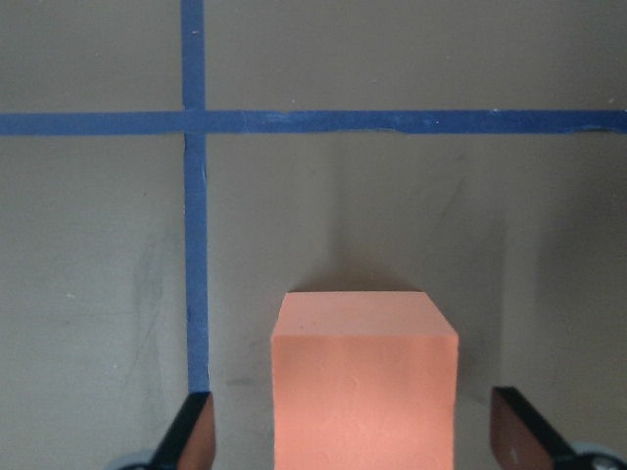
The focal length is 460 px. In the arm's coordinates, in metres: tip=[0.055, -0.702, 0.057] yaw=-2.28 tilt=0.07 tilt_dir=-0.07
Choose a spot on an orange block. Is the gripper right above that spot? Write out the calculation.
Orange block: at (364, 361)
Where the gripper would land: (349, 400)
Error right in the picture: about 0.005 m
Error up in the picture: about 0.017 m
Picture right, in the arm's axes = (cos(yaw), sin(yaw)) = (cos(-2.28), sin(-2.28)) = (-0.651, -0.759)
Picture up, in the arm's axes = (-sin(yaw), cos(yaw)) = (0.759, -0.651)
Move = error right * picture right + error up * picture up = 0.005 * (-0.651, -0.759) + 0.017 * (0.759, -0.651) = (0.010, -0.015) m
New position = tip + move = (0.055, -0.702) + (0.010, -0.015) = (0.065, -0.717) m
Length of the move = sqrt(0.010^2 + (-0.015)^2) = 0.018 m
Lined up (within 0.02 m)? 0.018 < 0.02, so yes
